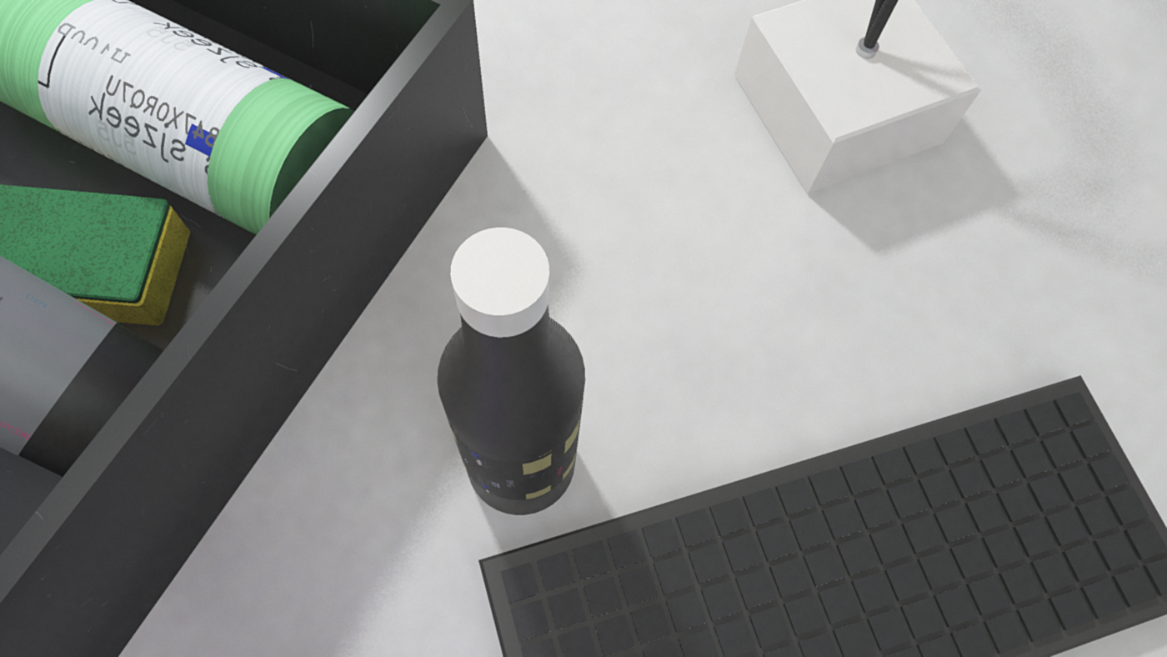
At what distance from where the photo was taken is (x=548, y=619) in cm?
42.7

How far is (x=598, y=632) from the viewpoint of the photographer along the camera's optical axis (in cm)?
42.3

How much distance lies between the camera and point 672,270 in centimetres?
52.3

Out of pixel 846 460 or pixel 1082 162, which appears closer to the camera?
pixel 846 460

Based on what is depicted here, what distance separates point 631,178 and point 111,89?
11.80 inches

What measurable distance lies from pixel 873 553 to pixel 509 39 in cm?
40.2

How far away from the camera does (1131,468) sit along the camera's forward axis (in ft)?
1.54

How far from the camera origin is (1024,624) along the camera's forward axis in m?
0.43

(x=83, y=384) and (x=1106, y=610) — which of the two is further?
(x=1106, y=610)

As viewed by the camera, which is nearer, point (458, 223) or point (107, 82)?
point (107, 82)

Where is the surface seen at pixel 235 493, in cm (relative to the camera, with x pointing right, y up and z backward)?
(-18.7, -8.9, -46.0)

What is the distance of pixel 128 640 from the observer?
42.7 cm

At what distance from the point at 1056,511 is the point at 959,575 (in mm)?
68

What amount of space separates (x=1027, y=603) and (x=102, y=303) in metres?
0.52

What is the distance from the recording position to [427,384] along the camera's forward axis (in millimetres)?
488

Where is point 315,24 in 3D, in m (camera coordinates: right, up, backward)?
(-0.164, 0.186, -0.522)

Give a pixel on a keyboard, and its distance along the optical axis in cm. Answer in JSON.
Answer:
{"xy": [865, 551], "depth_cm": 44.4}

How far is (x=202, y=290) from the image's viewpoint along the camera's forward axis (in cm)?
50.2
